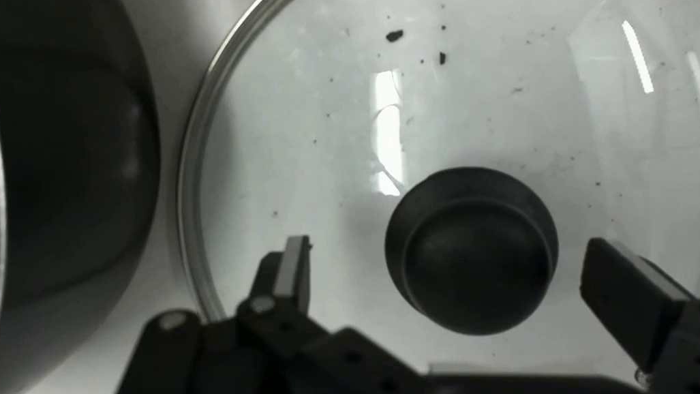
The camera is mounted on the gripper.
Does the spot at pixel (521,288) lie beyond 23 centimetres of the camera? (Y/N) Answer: N
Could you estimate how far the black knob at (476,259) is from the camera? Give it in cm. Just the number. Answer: 17.4
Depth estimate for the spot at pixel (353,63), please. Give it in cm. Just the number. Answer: 20.8
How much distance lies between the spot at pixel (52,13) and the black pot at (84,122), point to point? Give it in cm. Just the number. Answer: 3.2
